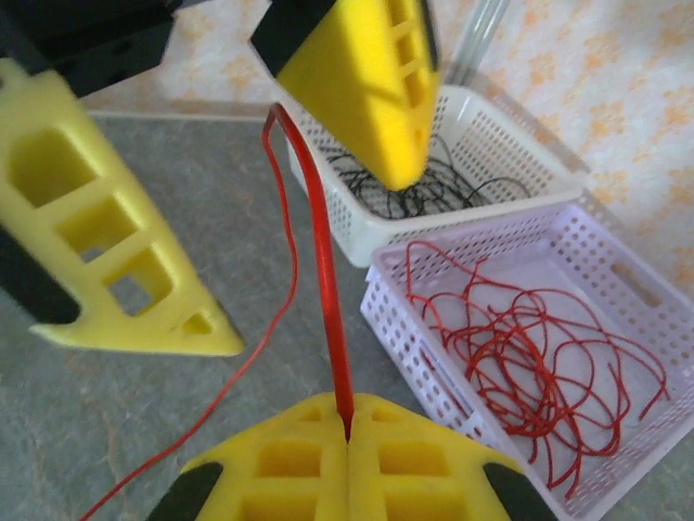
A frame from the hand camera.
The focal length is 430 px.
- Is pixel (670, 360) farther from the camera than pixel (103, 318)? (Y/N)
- Y
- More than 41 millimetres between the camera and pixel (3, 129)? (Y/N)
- Y
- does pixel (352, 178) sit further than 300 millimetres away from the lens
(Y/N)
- Y
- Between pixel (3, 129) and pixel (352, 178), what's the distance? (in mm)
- 518 millimetres
